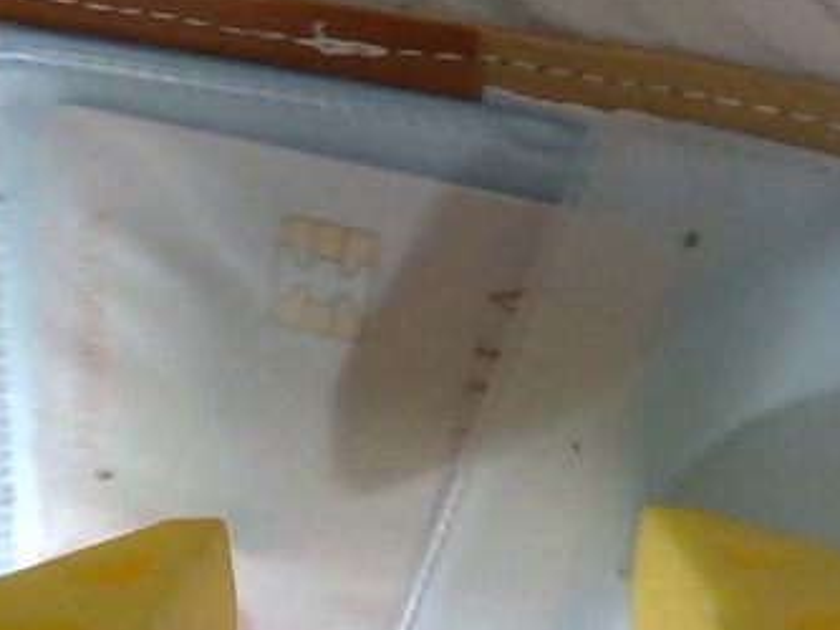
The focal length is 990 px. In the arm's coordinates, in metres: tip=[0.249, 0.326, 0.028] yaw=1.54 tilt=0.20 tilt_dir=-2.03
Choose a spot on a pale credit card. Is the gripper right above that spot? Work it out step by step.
Pale credit card: pixel (223, 338)
Where the gripper would land: (453, 484)
Error right in the image ≈ -0.024 m
Error up in the image ≈ 0.016 m
Image right, in the arm's axes = (cos(yaw), sin(yaw)) = (cos(1.54), sin(1.54)) = (0.031, 1.000)
Image up, in the arm's axes = (-sin(yaw), cos(yaw)) = (-1.000, 0.031)
Move = error right · image right + error up · image up = -0.024 · (0.031, 1.000) + 0.016 · (-1.000, 0.031) = (-0.017, -0.024) m
New position = tip + move = (0.249, 0.326) + (-0.017, -0.024) = (0.232, 0.302) m
Distance to move = √((-0.017)² + (-0.024)²) = 0.029 m
Lined up (within 0.02 m)? 0.029 ≥ 0.02, so no
